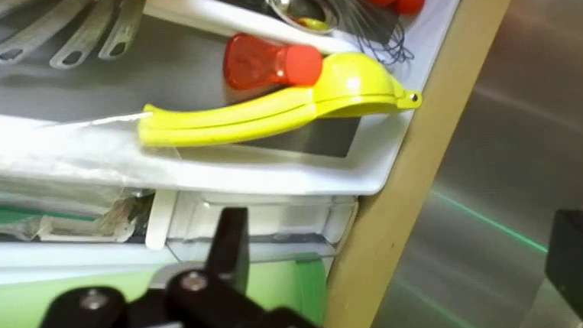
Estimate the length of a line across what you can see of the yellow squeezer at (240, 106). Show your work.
Physical size ≈ 20.6 cm
Edge pixels: (138, 126), (393, 78)
Size in pixels = sqrt((393 - 138)^2 + (126 - 78)^2) = 259 px
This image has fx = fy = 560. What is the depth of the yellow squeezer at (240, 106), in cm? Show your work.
Depth = focal length * physical size / size in pixels = 560 * 20.6 / 259 = 44.5 cm
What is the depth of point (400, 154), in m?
0.532
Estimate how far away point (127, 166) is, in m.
0.390
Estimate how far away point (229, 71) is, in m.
0.427
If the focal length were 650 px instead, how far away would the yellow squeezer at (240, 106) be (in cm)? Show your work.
Depth = focal length * physical size / size in pixels = 650 * 20.6 / 259 = 51.7 cm
